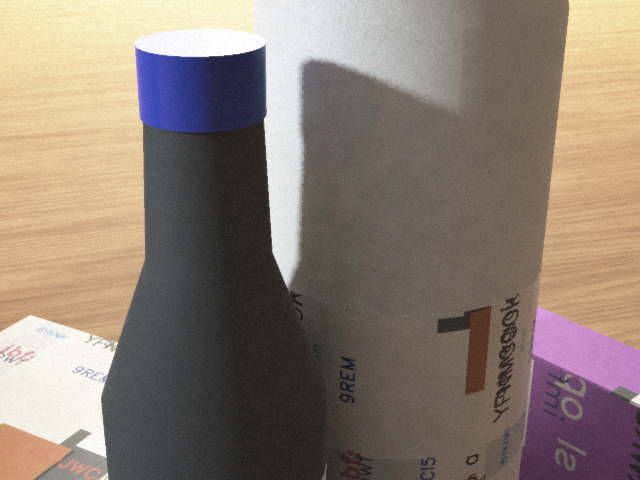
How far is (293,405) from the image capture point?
0.240 meters

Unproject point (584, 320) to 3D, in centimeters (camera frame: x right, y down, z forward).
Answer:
(16.2, 4.9, 58.9)

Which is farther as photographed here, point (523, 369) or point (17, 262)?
point (17, 262)

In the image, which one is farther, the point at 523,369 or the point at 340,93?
the point at 523,369

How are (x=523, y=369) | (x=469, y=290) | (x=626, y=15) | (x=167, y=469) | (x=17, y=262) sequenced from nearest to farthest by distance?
(x=167, y=469)
(x=469, y=290)
(x=523, y=369)
(x=17, y=262)
(x=626, y=15)

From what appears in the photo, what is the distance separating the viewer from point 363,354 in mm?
268

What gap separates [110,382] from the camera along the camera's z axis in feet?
0.808

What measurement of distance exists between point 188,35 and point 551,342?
0.690ft

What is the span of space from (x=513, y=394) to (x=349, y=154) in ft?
0.313

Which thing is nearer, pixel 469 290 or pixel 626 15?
pixel 469 290

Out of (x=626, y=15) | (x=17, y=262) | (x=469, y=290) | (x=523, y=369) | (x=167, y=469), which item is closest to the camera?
(x=167, y=469)

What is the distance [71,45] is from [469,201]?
3.770 feet

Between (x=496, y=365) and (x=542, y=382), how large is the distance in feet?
0.315

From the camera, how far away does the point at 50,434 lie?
448mm

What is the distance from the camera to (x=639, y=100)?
1065mm

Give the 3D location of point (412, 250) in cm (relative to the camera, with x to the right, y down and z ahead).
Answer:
(2.4, 0.3, 25.4)

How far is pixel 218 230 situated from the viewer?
224 mm

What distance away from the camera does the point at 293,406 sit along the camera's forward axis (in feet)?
0.786

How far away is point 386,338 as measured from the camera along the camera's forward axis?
264 millimetres

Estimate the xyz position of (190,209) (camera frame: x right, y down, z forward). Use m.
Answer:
(-0.030, -0.007, 0.222)

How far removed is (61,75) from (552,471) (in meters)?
0.919

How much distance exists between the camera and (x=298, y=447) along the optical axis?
242 millimetres

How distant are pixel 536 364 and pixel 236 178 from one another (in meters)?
0.187
